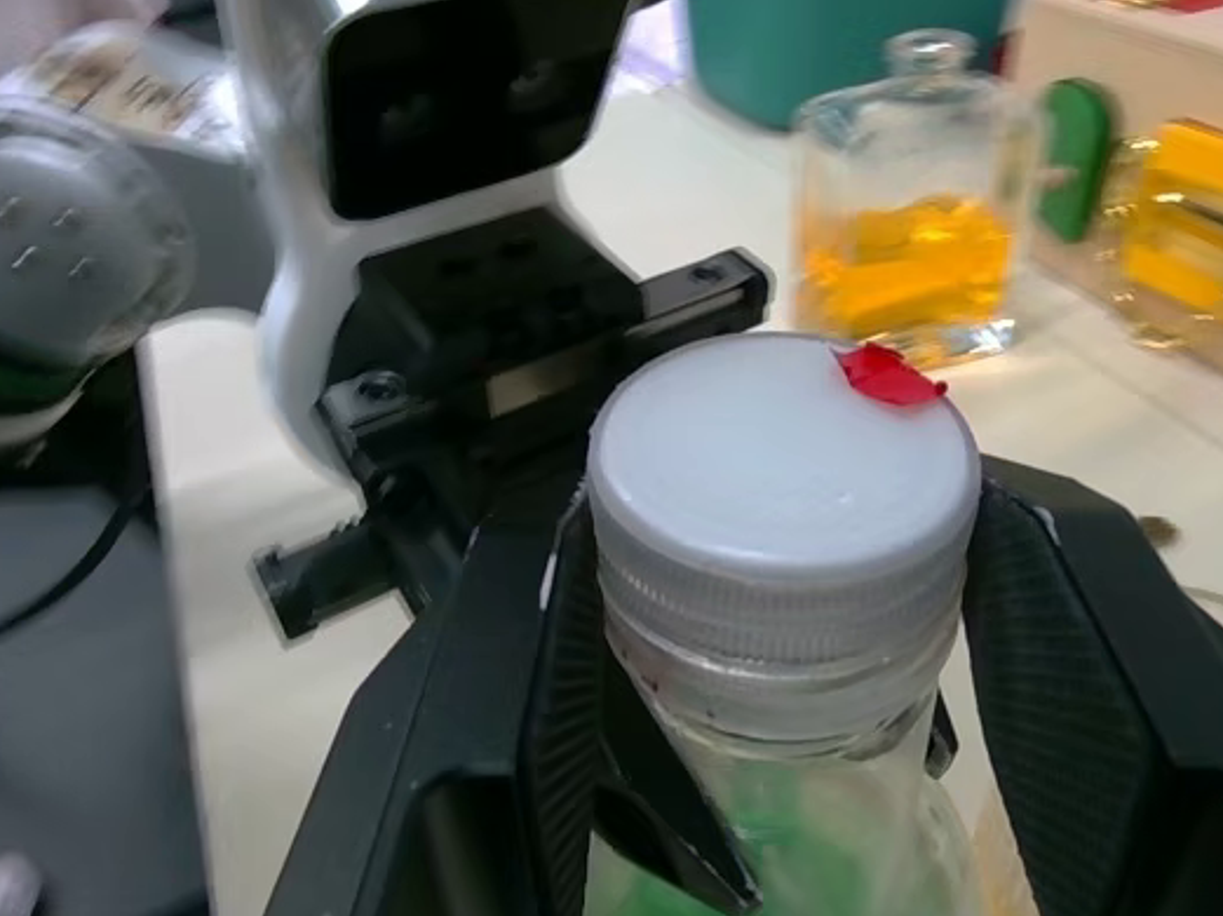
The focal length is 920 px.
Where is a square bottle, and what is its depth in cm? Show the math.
Position in the image: (911, 224)
Endpoints: (794, 197), (1031, 197)
Size in pixels = 1031 − 794 = 237 px
Real size ≈ 10.3 cm
Depth = focal length × real size / size in pixels = 920 × 10.3 / 237 = 40.0 cm
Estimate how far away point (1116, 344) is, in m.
0.44
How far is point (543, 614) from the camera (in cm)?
7.0
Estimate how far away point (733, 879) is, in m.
0.10
